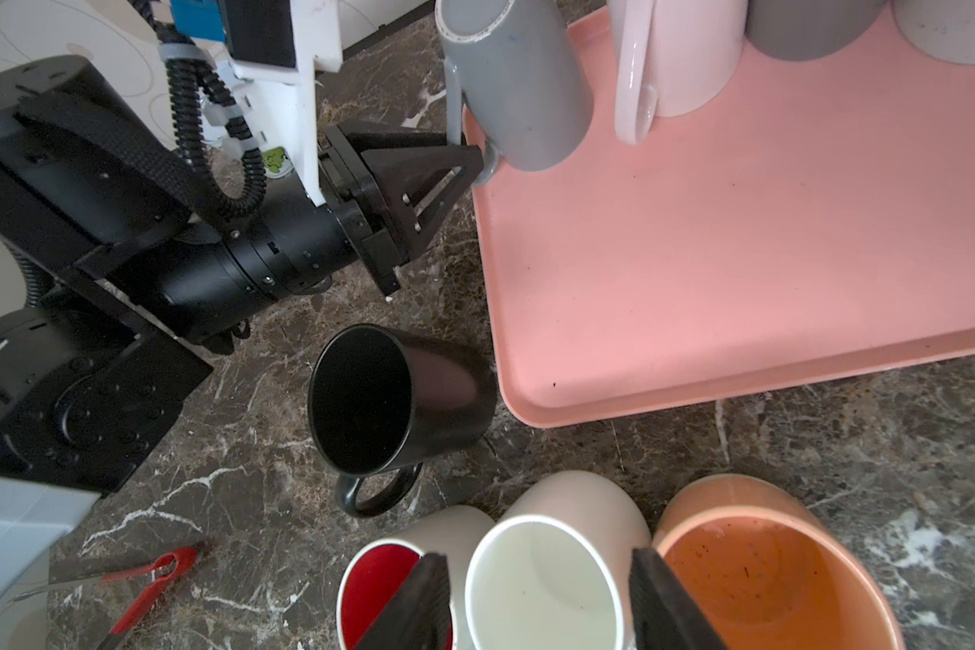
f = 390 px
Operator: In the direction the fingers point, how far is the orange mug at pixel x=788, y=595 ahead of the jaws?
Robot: about 3 inches
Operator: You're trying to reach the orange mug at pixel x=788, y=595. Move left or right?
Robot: right
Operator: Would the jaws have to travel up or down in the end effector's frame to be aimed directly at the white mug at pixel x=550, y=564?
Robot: down
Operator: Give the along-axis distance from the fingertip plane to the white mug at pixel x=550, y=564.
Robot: about 5 inches
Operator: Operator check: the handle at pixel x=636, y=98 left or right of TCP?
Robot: right
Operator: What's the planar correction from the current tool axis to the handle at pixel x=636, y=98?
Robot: right 2 inches, up 4 inches
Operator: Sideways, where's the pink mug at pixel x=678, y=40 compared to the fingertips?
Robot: right 3 inches
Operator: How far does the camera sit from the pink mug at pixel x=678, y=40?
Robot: about 8 inches
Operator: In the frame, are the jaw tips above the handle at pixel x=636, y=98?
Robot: no
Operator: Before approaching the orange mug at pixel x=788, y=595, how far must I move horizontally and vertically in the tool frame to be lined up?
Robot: right 5 inches, down 5 inches
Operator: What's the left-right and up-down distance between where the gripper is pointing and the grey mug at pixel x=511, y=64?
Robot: left 1 inch, up 5 inches
